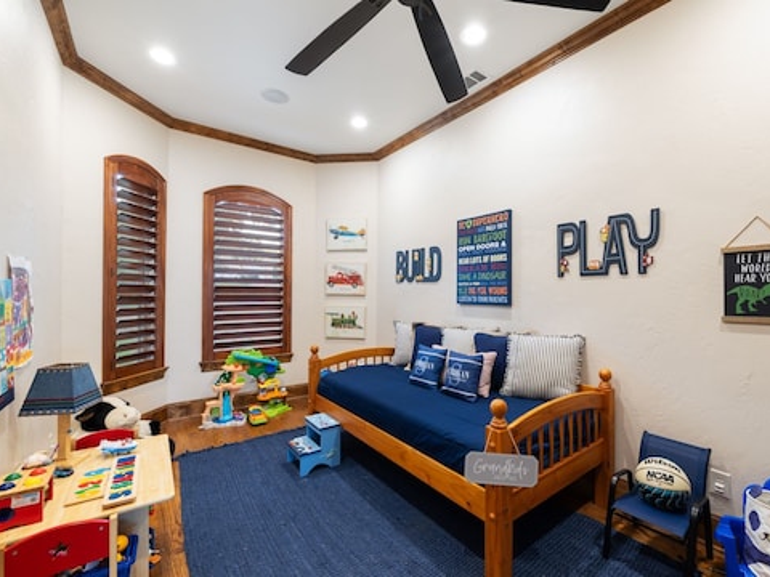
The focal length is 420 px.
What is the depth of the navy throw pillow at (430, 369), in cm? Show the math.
Endpoints: (433, 345), (423, 386)
Real size ≈ 30.2 cm
Size in pixels = sqrt((433 - 423)^2 + (386 - 345)^2) = 42 px
Distance from the camera = focal length * real size / size in pixels = 420 * 30.2 / 42 = 302.0 cm
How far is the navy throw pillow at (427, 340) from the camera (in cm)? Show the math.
Endpoints: (416, 323), (415, 360)
Real size ≈ 30.9 cm
Size in pixels = sqrt((416 - 415)^2 + (360 - 323)^2) = 37 px
Distance from the camera = focal length * real size / size in pixels = 420 * 30.9 / 37 = 350.8 cm
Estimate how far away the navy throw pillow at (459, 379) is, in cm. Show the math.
Endpoints: (465, 353), (459, 398)
Real size ≈ 29.2 cm
Size in pixels = sqrt((465 - 459)^2 + (398 - 353)^2) = 45 px
Distance from the camera = focal length * real size / size in pixels = 420 * 29.2 / 45 = 272.5 cm
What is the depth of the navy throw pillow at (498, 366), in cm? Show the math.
Endpoints: (498, 334), (492, 394)
Real size ≈ 41.7 cm
Size in pixels = sqrt((498 - 492)^2 + (394 - 334)^2) = 60 px
Distance from the camera = focal length * real size / size in pixels = 420 * 41.7 / 60 = 291.9 cm
